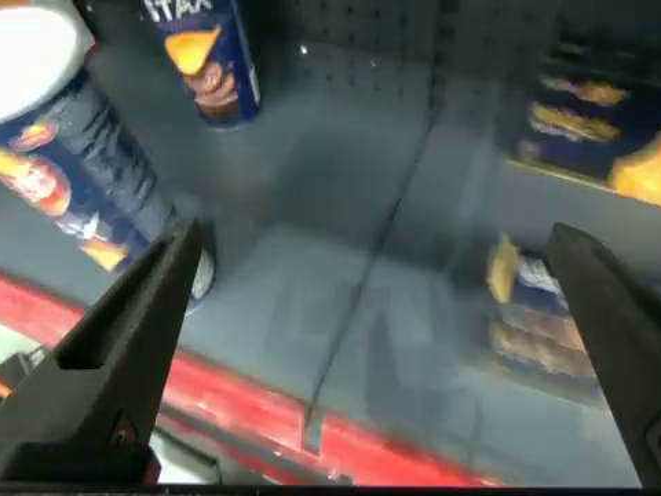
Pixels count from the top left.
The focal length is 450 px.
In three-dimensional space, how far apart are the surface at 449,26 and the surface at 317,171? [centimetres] about 16.1 centimetres
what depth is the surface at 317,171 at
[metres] about 0.413 metres
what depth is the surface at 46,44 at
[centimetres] about 22.5 centimetres
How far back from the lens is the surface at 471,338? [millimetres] about 316 millimetres
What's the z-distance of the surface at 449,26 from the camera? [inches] about 13.0 inches
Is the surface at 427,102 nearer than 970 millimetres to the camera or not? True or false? true
